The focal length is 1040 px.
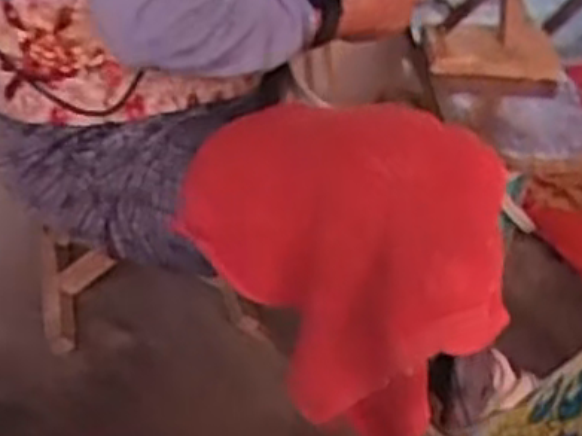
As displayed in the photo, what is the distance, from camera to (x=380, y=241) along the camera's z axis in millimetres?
806

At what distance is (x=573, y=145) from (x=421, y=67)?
0.935ft

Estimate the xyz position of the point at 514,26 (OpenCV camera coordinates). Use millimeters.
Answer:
(252, -217, 1166)

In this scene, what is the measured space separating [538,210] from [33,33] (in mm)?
744

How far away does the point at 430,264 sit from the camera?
31.84 inches

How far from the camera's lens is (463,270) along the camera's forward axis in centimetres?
84.6

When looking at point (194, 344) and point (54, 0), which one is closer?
point (54, 0)

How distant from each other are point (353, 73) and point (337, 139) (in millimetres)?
507

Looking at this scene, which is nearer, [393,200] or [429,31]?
[393,200]

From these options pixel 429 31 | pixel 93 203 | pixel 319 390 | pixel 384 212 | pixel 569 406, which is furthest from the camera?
pixel 429 31

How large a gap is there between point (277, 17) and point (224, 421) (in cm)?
46.2

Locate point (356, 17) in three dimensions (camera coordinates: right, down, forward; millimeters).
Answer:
(64, -196, 1015)

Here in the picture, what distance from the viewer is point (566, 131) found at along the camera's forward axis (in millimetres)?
1051

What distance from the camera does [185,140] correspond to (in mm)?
947

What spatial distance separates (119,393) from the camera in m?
1.165

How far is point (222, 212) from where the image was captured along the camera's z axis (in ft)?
2.753

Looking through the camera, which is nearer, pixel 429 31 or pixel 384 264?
pixel 384 264

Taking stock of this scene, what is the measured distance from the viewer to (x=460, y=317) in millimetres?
847

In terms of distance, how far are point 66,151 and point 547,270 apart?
66.6 cm

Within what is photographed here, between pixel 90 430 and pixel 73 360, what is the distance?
12.4 centimetres

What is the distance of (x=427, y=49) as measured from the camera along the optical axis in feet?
4.024

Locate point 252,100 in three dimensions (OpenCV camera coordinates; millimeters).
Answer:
(-40, -120, 1067)

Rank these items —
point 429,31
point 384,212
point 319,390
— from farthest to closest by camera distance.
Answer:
1. point 429,31
2. point 319,390
3. point 384,212
